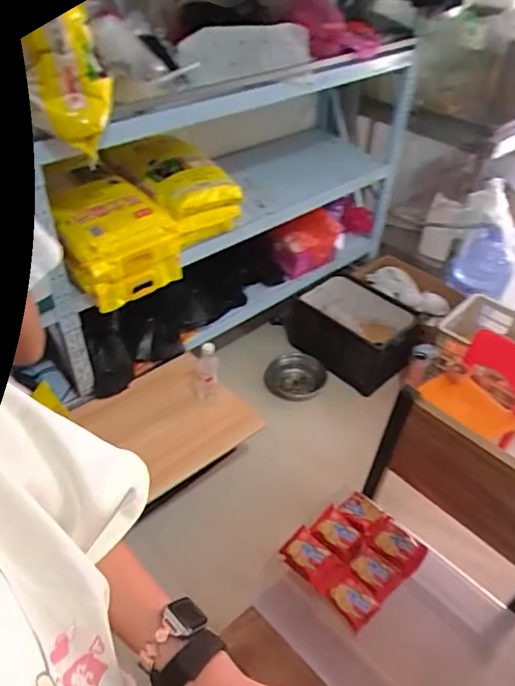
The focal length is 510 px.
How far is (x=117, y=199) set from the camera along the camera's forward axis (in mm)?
1353

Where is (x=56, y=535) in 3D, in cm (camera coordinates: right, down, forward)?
(-13.9, 13.3, 35.6)

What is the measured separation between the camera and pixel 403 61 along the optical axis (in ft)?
5.64

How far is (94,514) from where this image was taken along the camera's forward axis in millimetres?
432

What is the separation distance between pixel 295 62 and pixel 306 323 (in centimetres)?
92.3

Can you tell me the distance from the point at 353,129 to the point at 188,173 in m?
1.23

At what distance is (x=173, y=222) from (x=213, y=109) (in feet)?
0.97

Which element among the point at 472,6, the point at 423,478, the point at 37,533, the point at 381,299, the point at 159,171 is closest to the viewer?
the point at 37,533

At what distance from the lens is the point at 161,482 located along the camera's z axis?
4.625 ft

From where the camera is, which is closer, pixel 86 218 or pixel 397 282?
pixel 86 218

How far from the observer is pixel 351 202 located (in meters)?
2.01

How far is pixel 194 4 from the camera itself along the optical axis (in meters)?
1.35

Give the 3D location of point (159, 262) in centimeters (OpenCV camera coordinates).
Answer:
(-26.7, -21.8, 139.6)

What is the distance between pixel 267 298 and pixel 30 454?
1.55 metres

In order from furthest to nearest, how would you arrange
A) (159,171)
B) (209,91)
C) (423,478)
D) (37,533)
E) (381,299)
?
1. (381,299)
2. (159,171)
3. (209,91)
4. (423,478)
5. (37,533)

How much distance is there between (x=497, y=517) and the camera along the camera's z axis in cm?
84.8

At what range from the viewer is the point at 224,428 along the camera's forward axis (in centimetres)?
151.3

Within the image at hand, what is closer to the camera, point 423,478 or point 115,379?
point 423,478

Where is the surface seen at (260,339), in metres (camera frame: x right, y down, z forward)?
(0.011, -0.014, 2.037)

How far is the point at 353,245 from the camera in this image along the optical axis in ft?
7.19

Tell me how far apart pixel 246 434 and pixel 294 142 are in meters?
1.23

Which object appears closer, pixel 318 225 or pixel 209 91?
pixel 209 91

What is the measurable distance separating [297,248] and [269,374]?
482 millimetres
